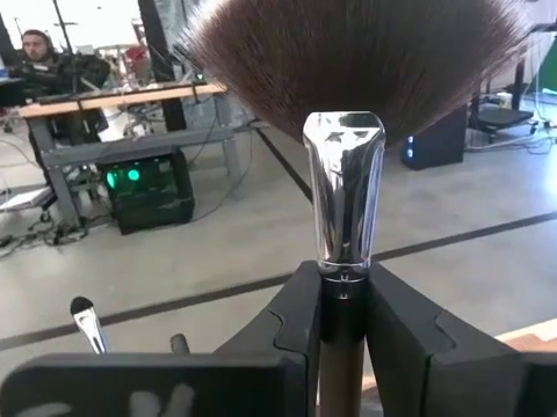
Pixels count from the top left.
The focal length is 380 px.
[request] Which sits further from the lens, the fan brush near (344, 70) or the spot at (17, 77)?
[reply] spot at (17, 77)
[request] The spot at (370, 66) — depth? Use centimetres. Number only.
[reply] 9.8
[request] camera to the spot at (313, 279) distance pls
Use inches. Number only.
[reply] 3.6
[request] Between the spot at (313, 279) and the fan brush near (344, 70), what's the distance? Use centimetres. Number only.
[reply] 5.6
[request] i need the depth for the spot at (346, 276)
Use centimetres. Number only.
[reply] 9.1
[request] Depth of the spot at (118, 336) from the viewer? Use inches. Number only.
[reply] 63.2
